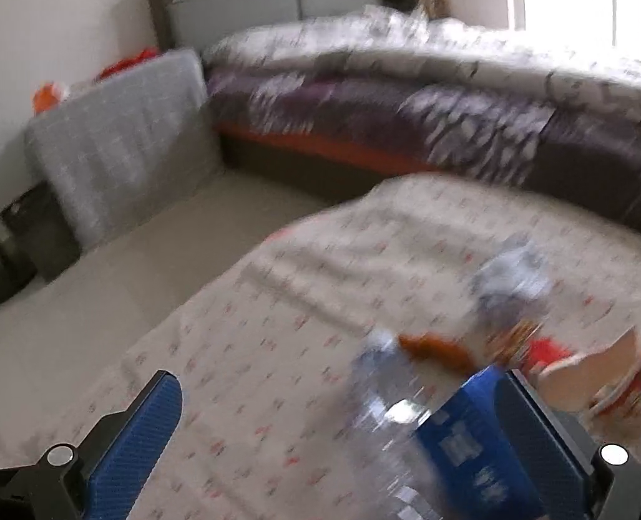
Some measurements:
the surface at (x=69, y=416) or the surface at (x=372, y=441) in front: surface at (x=372, y=441)
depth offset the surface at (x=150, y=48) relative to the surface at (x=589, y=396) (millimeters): 1231
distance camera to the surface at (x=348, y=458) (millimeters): 273
